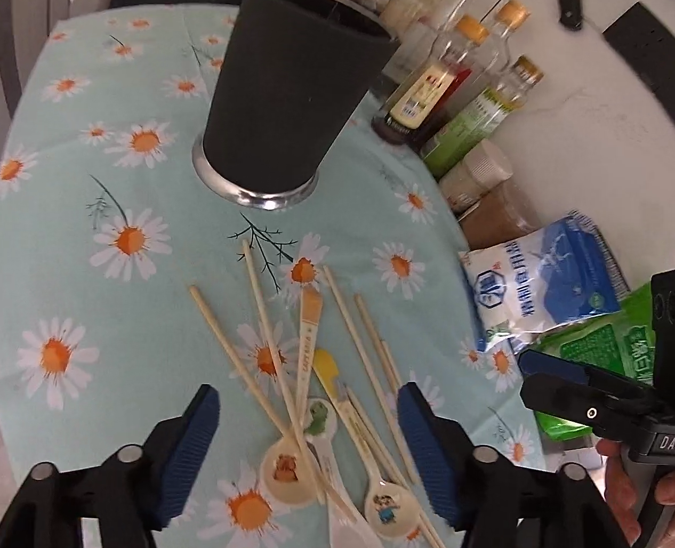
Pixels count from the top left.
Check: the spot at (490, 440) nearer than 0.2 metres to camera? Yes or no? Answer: no
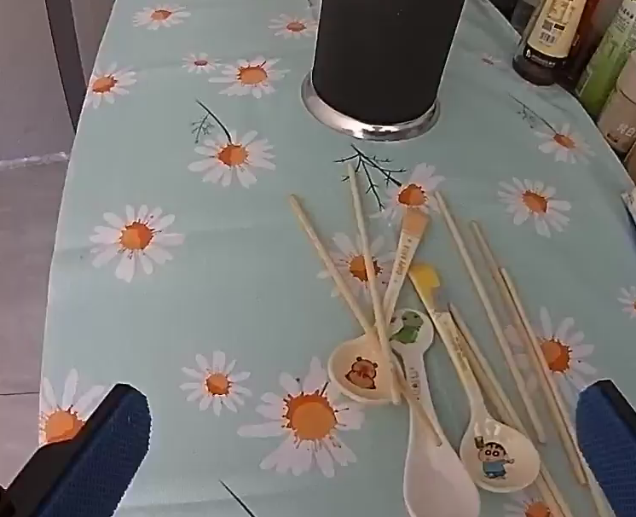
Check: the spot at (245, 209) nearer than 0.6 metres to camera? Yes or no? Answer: yes
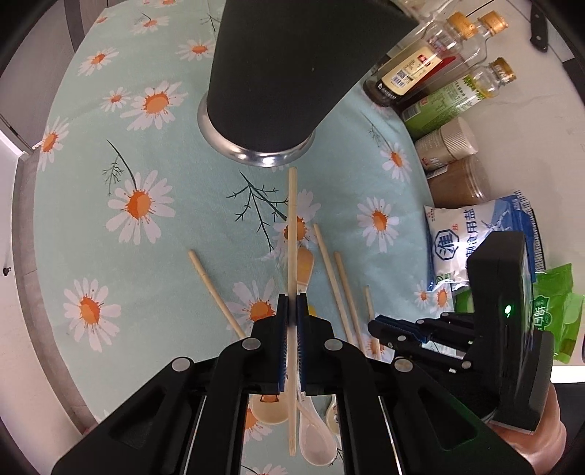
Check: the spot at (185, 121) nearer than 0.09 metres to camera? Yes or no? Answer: no
